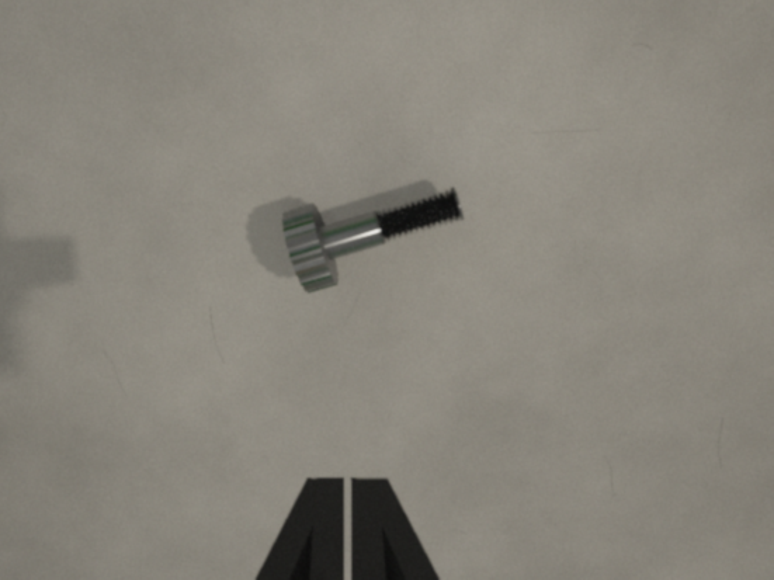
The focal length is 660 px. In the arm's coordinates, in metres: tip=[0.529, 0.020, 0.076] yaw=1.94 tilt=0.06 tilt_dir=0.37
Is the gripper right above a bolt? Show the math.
Bolt: pixel (354, 235)
Going straight down, the gripper lands at: (346, 229)
Error right in the image ≈ 0.002 m
Error up in the image ≈ -0.001 m
Image right, in the arm's axes = (cos(yaw), sin(yaw)) = (cos(1.94), sin(1.94)) = (-0.361, 0.933)
Image up, in the arm's axes = (-sin(yaw), cos(yaw)) = (-0.933, -0.361)
Move = error right × image right + error up × image up = 0.002 × (-0.361, 0.933) + (-0.001) × (-0.933, -0.361) = (0.000, 0.002) m
Target = tip + move = (0.529, 0.020) + (0.000, 0.002) = (0.529, 0.022) m
Distance to move = √(0.000² + 0.002²) = 0.002 m
Lined up (within 0.02 m)? 0.002 < 0.02, so yes
